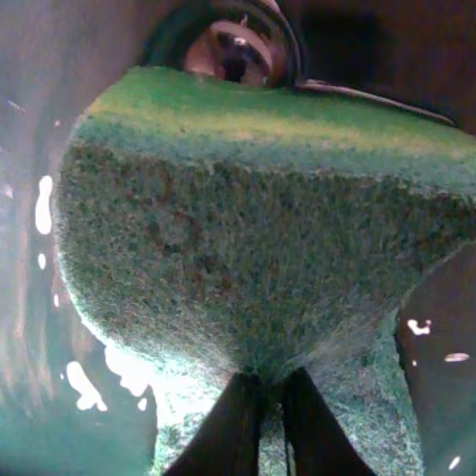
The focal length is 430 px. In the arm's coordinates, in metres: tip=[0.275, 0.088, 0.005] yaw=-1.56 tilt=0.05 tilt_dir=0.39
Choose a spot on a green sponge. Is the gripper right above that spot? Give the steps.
Green sponge: at (269, 226)
Spot straight below the gripper: (266, 390)
Gap right in the picture ≈ 0.000 m
Gap up in the picture ≈ 0.042 m
Picture right, in the arm's axes = (cos(yaw), sin(yaw)) = (cos(-1.56), sin(-1.56)) = (0.011, -1.000)
Picture up, in the arm's axes = (-sin(yaw), cos(yaw)) = (1.000, 0.011)
Move = gap right × picture right + gap up × picture up = 0.000 × (0.011, -1.000) + 0.042 × (1.000, 0.011) = (0.042, 0.000) m
Target = tip + move = (0.275, 0.088) + (0.042, 0.000) = (0.317, 0.088) m
Length of the move = √(0.042² + 0.000²) = 0.042 m
Lined up (within 0.02 m)? 0.042 ≥ 0.02, so no
